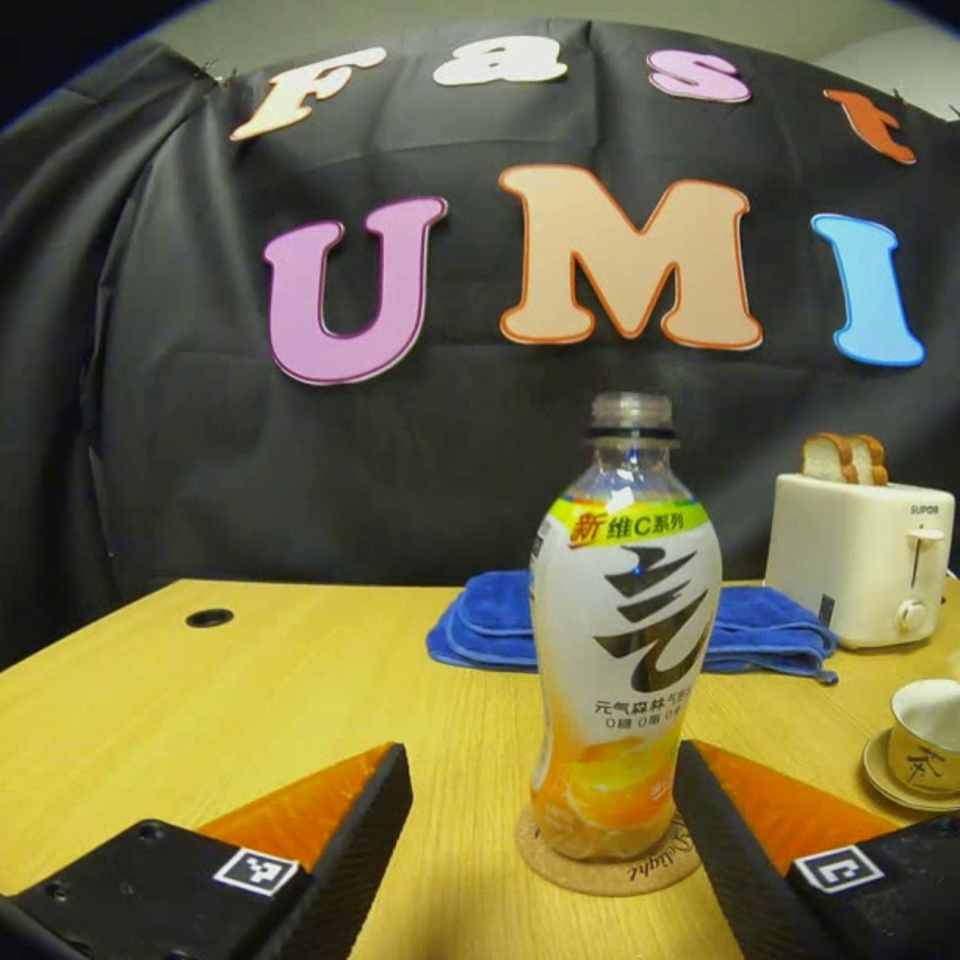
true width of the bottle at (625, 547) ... 5.2 cm.
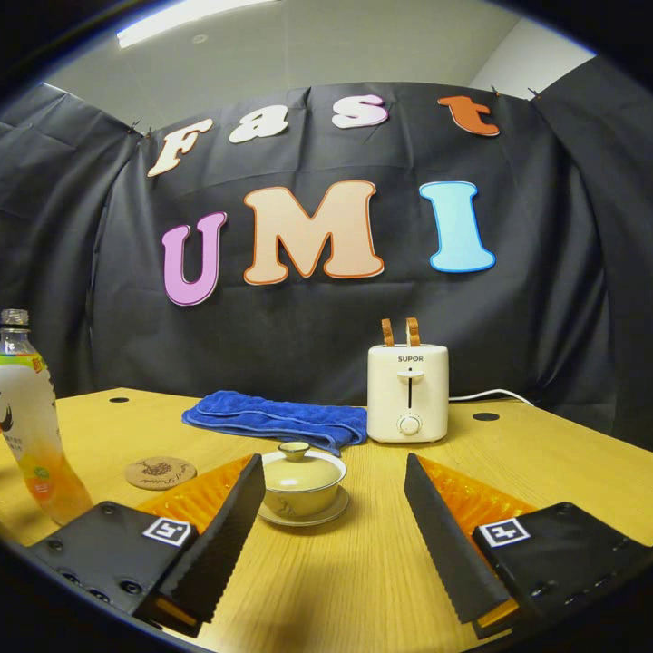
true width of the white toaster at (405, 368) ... 12.2 cm.
